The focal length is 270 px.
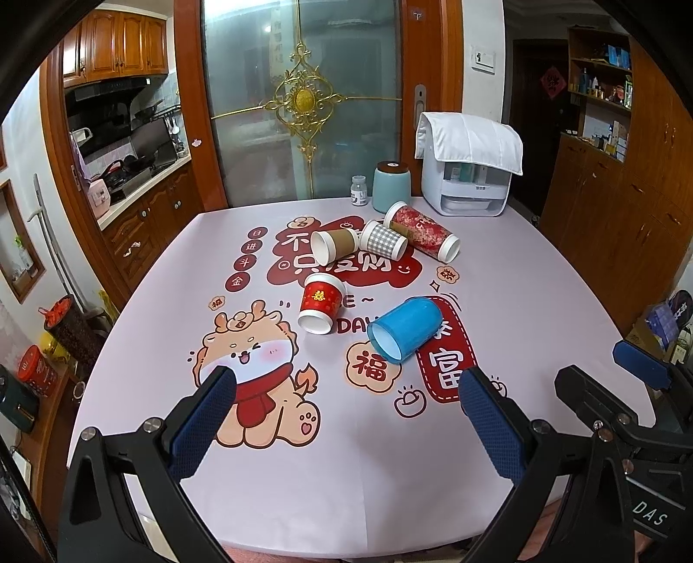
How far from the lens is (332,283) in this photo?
428 mm

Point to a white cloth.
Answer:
(473, 140)

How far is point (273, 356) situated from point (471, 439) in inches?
12.46

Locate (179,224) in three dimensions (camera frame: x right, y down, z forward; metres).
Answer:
(-1.308, -0.549, 1.754)

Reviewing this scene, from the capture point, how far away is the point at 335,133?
0.74 metres

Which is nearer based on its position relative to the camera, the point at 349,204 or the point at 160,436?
the point at 160,436

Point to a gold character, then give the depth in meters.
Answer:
(319,296), 0.410 meters

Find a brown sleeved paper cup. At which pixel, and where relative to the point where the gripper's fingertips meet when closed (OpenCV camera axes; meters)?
(334, 246), offset (-0.022, -0.131, 0.402)

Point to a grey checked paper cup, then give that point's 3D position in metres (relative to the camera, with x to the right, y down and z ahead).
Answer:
(383, 239), at (0.080, -0.112, 0.542)

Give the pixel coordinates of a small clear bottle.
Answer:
(360,191)

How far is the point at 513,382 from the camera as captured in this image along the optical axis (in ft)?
1.12

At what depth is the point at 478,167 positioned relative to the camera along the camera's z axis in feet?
2.09

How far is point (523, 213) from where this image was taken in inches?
95.89

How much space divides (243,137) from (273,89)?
187 mm

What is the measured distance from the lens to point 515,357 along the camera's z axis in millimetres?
374

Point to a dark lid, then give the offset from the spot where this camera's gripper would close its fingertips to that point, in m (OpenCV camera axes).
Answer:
(393,167), offset (0.132, -0.382, 0.538)

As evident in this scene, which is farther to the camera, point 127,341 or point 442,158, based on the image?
point 442,158

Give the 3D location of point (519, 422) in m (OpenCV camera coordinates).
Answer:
(0.059, 0.043, 0.068)

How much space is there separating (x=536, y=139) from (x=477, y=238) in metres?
2.71

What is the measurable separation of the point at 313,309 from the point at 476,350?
0.27 m

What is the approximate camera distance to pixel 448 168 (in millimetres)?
632

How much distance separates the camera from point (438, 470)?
0.26m

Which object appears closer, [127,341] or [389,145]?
[127,341]
